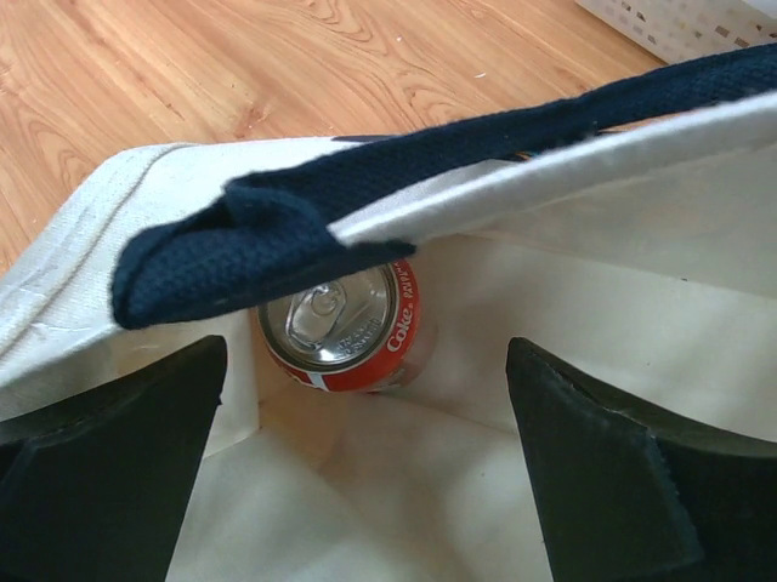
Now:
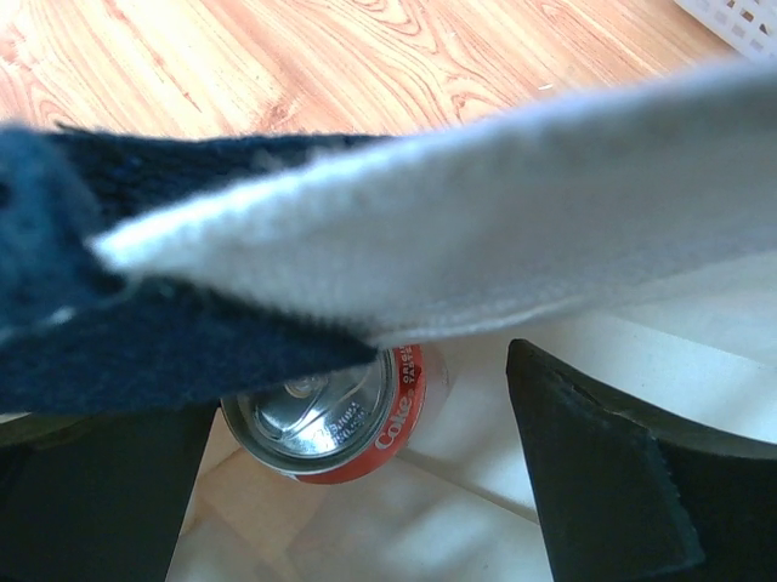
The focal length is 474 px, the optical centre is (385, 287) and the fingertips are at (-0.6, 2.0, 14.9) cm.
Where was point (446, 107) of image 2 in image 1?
[399, 98]
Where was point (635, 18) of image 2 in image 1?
[546, 17]
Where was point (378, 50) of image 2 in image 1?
[337, 55]
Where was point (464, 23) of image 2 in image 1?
[408, 29]
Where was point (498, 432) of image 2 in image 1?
[484, 365]
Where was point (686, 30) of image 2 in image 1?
[587, 24]
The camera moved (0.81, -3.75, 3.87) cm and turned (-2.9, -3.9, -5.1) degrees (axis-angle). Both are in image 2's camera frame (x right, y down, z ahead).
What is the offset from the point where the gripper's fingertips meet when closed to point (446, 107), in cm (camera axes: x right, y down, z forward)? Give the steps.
Match in image 1: (399, 98)
Lens distortion: small
Corrected for the turn = (399, 98) rotated by (2.9, 3.9, 5.1) degrees = (450, 72)
Disparity in y = 72 − 107 = -35 px
Pixels from centre = 72 − 287 = -215 px
Depth = (focal length × move down − pixels from centre × move ahead) ÷ disparity = (474 × (-3.75) − (-215) × 3.87) ÷ (-35) = (-1777.5 − (-832.05)) ÷ (-35) = -945.45 ÷ (-35) = 27.0 cm
Right of the camera = (x − centre x) × depth ÷ focal length = (446 − 385) × 27.0 ÷ 474 = 3.5 cm
Down from the camera = (y − centre y) × depth ÷ focal length = (107 − 287) × 27.0 ÷ 474 = -10.3 cm
From the fingertips = (right, down, depth) − fingertips = (3.5, -10.3, 27.0) − (-0.6, 2.0, 14.9) = (4.1, -12.3, 12.1) cm
Between the fingers? no
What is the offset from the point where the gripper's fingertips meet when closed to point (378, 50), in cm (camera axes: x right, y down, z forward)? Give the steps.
Match in image 1: (337, 55)
Lens distortion: small
Corrected for the turn = (337, 55) rotated by (2.9, 3.9, 5.1) degrees = (391, 23)
Disparity in y = 23 − 50 = -27 px
Pixels from centre = 23 − 287 = -264 px
Depth = (focal length × move down − pixels from centre × move ahead) ÷ disparity = (474 × (-3.75) − (-264) × 3.87) ÷ (-27) = (-1777.5 − (-1021.68)) ÷ (-27) = -755.82 ÷ (-27) = 28.0 cm
Right of the camera ≈ -0.4 cm
Down from the camera ≈ -14.1 cm
From the fingertips = (right, down, depth) − fingertips = (-0.4, -14.1, 28.0) − (-0.6, 2.0, 14.9) = (0.2, -16.1, 13.1) cm
Between the fingers? no
